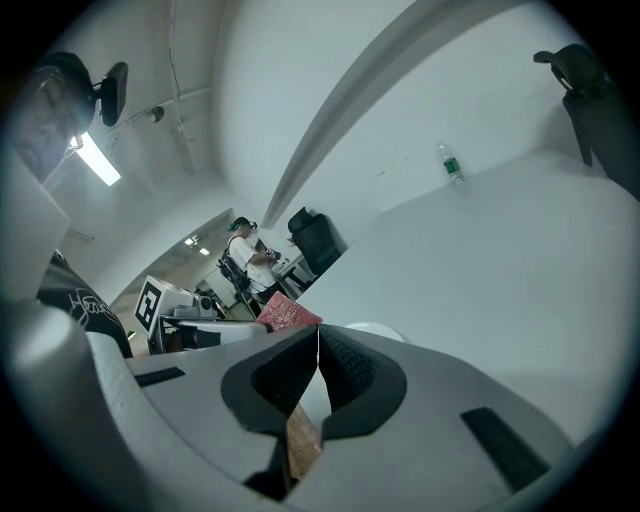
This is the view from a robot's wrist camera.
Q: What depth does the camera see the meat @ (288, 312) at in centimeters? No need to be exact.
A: 16
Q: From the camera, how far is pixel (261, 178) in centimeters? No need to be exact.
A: 154
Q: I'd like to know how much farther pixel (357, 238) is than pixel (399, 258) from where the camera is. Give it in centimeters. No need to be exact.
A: 96
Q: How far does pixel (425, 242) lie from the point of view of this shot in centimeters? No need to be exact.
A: 38
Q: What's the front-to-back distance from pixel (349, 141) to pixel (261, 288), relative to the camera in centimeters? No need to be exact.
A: 63
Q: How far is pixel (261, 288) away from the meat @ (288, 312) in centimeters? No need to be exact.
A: 146
